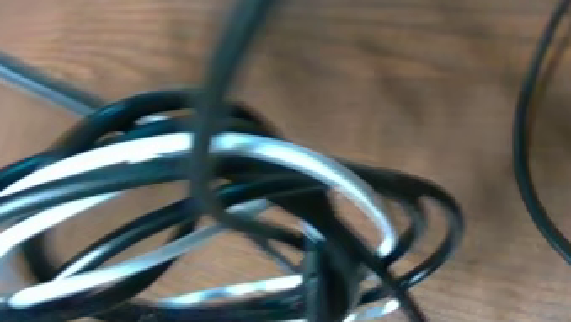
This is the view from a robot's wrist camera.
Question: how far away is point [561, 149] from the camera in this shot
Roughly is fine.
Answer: 22 centimeters

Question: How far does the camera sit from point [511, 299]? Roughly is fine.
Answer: 21 centimeters

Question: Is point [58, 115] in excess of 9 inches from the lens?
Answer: yep

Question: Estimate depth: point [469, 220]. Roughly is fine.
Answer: 23 centimeters

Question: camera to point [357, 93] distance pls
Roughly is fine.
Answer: 30 centimeters

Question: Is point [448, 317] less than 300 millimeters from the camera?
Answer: yep

